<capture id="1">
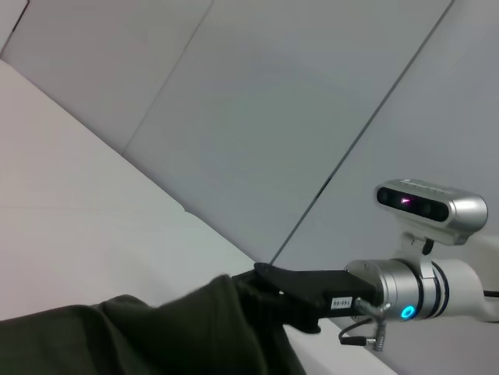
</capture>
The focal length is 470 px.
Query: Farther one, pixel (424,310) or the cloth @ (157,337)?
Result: pixel (424,310)
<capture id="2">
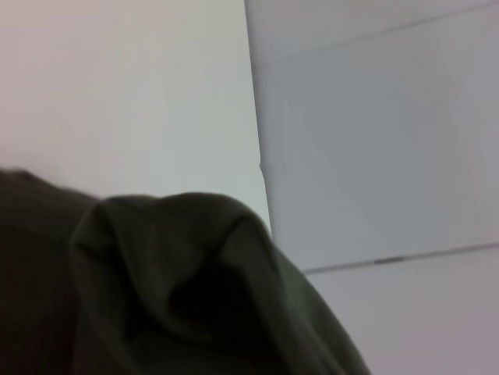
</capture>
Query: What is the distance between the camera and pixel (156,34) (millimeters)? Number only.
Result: 488
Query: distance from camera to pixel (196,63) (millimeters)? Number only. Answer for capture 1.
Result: 925
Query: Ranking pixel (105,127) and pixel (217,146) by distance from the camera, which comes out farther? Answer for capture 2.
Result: pixel (217,146)
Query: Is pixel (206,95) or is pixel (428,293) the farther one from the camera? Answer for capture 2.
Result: pixel (428,293)
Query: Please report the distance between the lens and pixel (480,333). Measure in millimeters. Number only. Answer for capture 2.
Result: 689
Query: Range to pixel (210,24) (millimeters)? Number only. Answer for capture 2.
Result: 680
